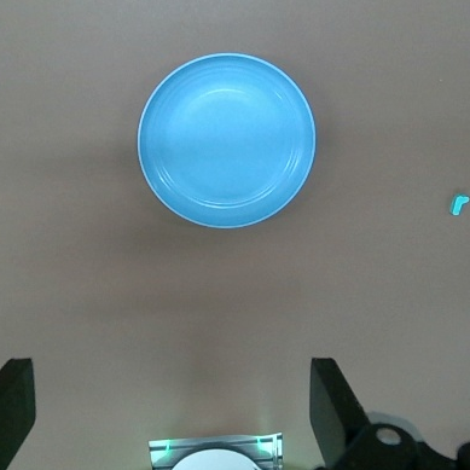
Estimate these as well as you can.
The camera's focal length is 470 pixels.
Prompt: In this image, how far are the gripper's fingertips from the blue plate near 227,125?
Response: about 397 mm

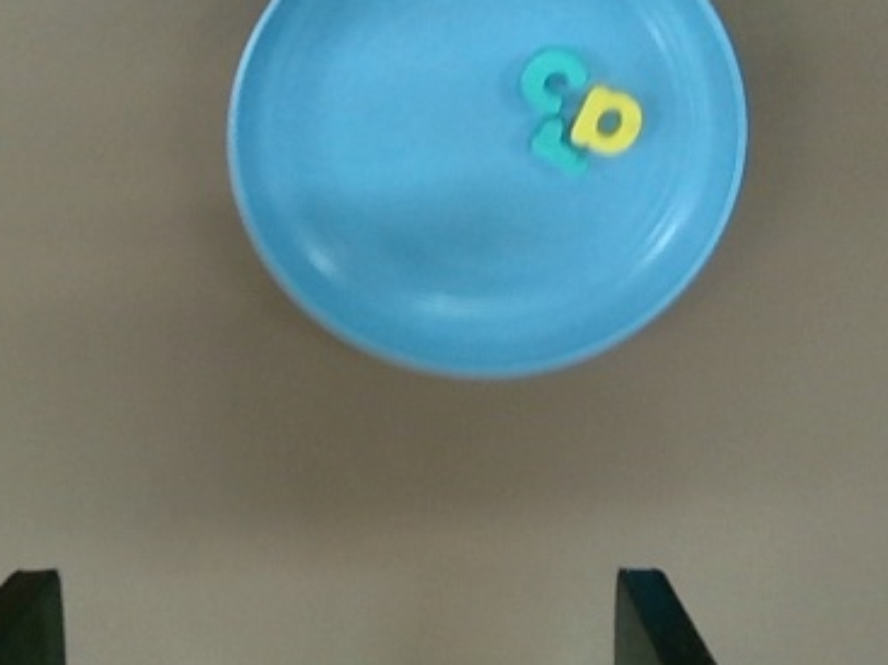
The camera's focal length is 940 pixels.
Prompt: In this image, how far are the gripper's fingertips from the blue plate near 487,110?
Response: about 242 mm

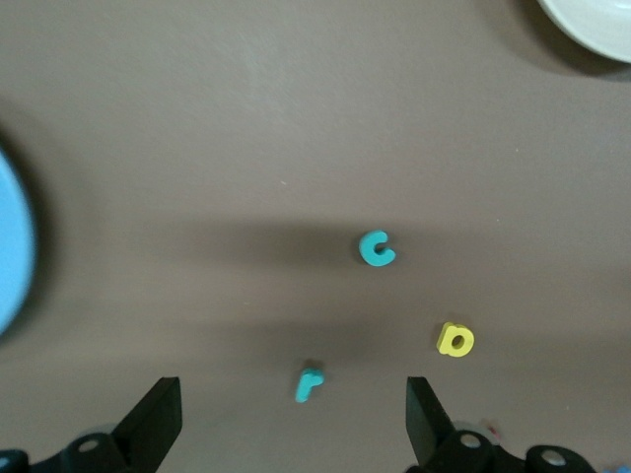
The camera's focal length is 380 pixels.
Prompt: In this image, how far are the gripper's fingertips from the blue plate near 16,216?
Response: about 212 mm

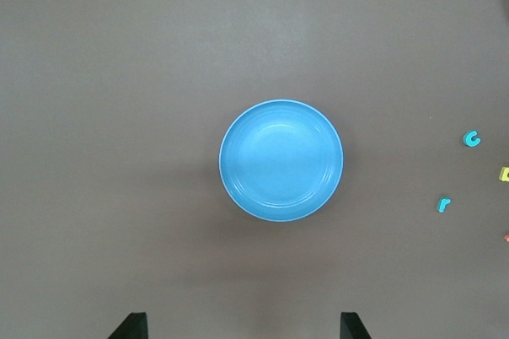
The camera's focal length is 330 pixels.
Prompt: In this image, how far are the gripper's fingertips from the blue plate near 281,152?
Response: about 396 mm

